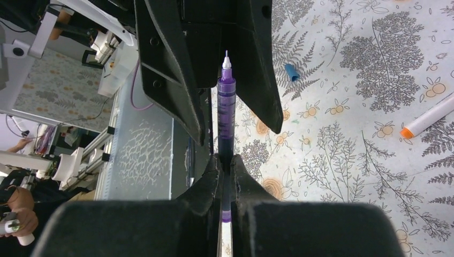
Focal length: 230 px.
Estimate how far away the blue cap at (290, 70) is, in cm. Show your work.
True size ≈ 3.1 cm
Edge pixels: (287, 63), (296, 80)
Apparent size = sqrt((296 - 287)^2 + (80 - 63)^2) = 19 px
Distance from the camera = focal length * true size / apparent size = 230 * 3.1 / 19 = 37.5 cm
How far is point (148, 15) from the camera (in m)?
0.15
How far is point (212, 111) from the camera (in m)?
0.48
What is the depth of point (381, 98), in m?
0.26
